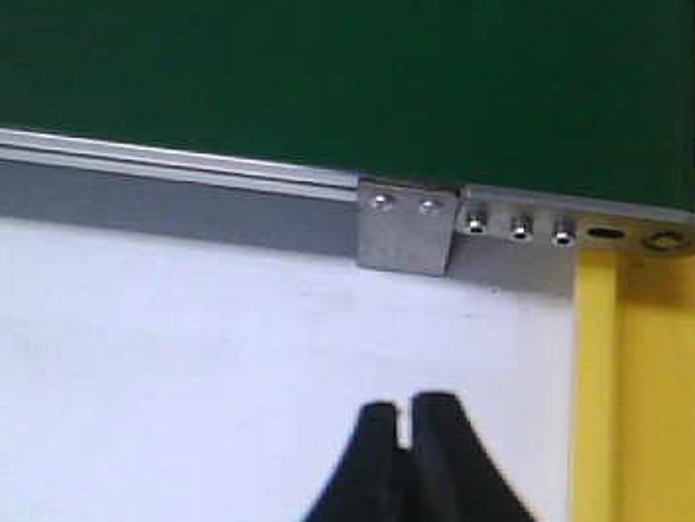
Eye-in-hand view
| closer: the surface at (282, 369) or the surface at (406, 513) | the surface at (406, 513) |
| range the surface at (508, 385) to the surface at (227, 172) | 128 mm |
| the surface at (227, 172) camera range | 316 mm |
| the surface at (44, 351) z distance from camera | 359 mm |
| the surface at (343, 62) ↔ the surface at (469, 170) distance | 58 mm |
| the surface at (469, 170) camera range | 309 mm |
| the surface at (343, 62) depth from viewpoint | 325 mm |
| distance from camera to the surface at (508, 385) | 353 mm |
